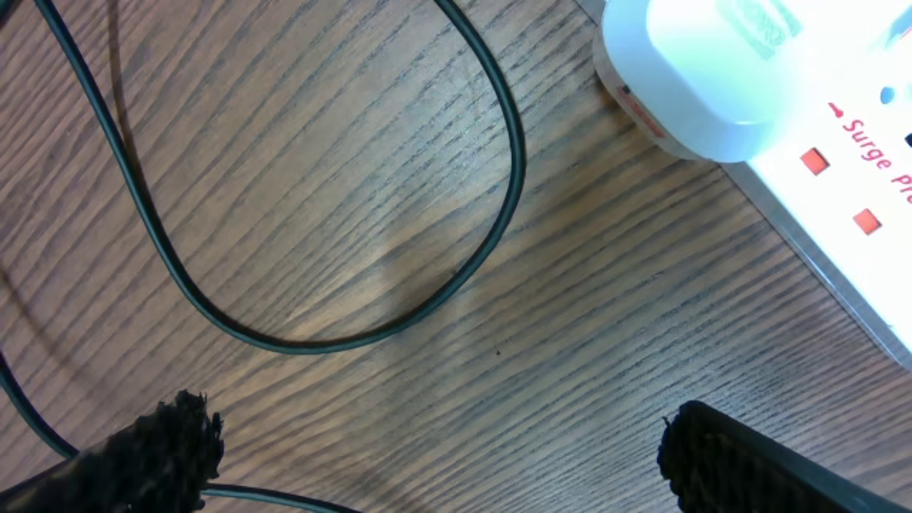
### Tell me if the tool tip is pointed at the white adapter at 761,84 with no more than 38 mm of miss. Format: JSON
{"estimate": false}

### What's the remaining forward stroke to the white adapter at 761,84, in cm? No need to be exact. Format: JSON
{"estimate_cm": 3}

